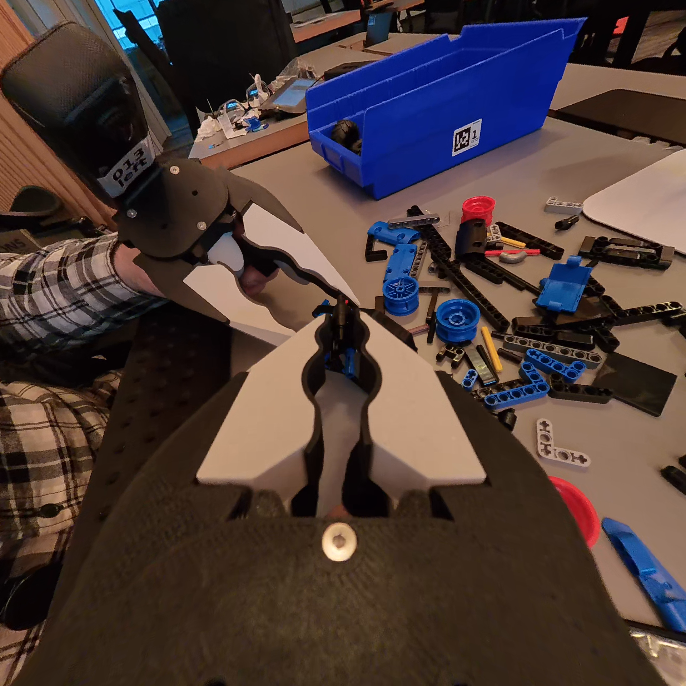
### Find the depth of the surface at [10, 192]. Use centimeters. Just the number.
47.6

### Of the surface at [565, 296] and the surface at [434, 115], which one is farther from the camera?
surface at [434, 115]

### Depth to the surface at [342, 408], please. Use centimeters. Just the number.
21.0

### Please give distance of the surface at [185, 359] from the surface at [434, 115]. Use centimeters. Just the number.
37.7

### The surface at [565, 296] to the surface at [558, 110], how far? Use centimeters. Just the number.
41.2

